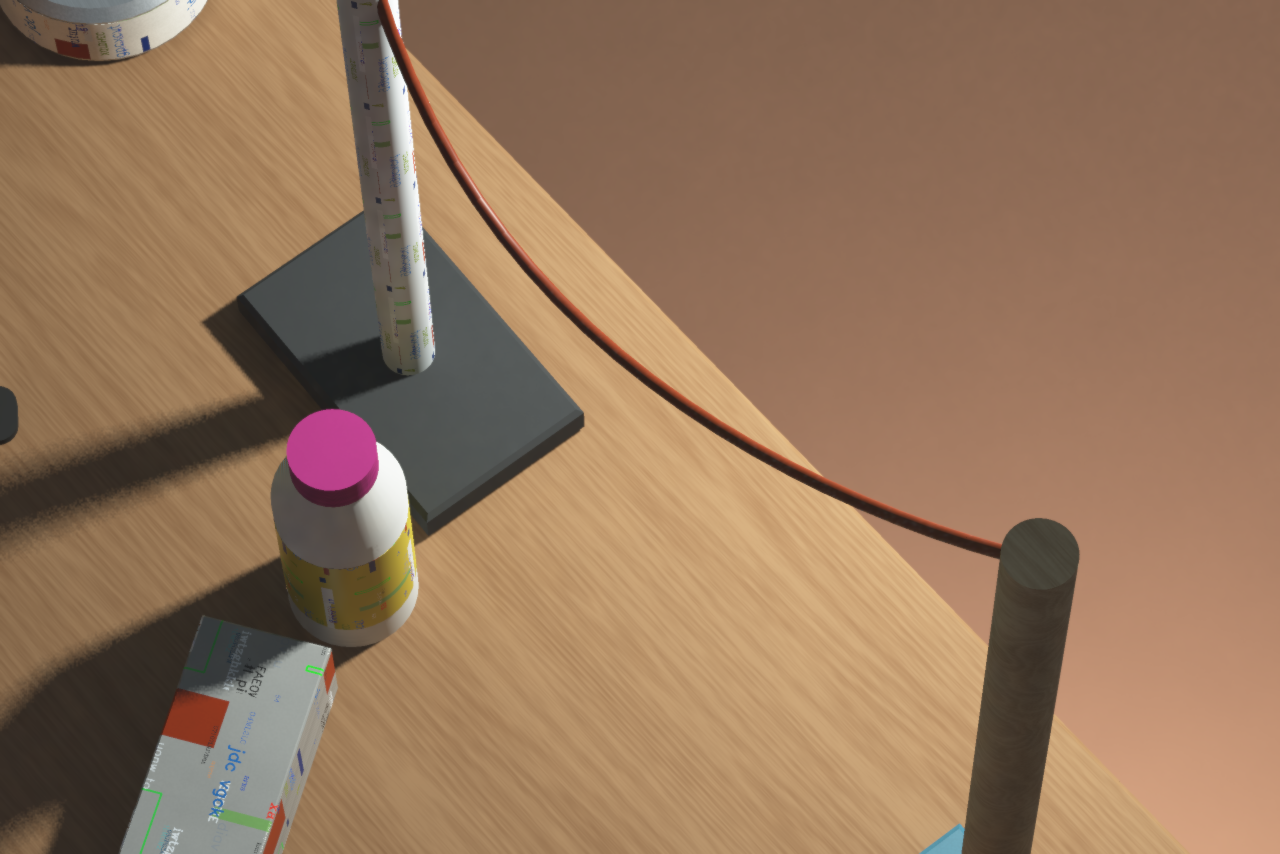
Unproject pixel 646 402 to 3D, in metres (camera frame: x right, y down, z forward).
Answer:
(0.002, -0.009, 1.752)

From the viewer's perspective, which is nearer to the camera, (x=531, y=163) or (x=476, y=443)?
(x=476, y=443)

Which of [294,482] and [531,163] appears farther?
[531,163]

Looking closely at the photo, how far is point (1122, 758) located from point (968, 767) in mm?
685

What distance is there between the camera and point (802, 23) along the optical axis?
2.546 metres

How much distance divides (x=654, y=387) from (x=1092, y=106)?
3.442 ft

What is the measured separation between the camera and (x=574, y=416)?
173.5 centimetres

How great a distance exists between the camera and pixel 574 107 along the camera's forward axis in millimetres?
2525

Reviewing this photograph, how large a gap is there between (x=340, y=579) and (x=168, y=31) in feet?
0.849

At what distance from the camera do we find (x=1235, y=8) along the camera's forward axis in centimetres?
254.7

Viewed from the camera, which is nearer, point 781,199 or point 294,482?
point 294,482

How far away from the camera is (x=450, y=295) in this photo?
69.11 inches

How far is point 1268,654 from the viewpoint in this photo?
2.386m

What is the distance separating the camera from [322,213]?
5.865 feet

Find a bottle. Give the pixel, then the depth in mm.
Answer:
(344, 531), 1636 mm

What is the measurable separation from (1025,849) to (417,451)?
0.337m

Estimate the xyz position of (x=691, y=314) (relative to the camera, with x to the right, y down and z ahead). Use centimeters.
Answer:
(2.6, -5.7, 247.1)

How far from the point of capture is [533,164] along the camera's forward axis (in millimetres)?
2511
